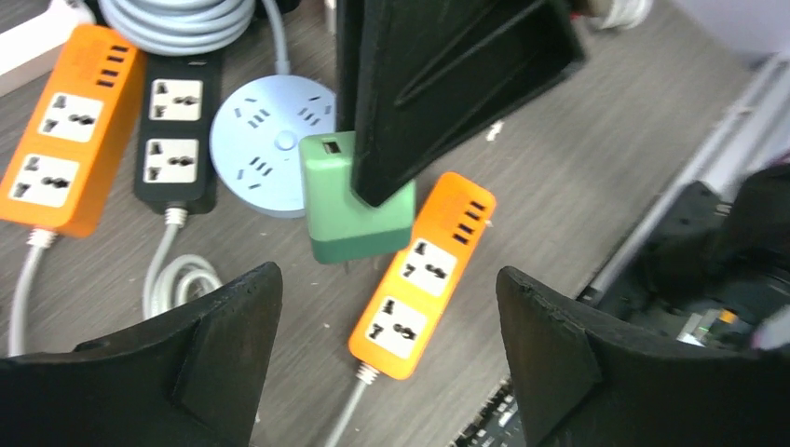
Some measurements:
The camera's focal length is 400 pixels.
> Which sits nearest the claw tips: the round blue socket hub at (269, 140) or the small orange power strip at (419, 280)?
small orange power strip
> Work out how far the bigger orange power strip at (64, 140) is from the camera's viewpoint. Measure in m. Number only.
0.280
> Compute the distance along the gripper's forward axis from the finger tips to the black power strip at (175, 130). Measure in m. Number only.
0.160
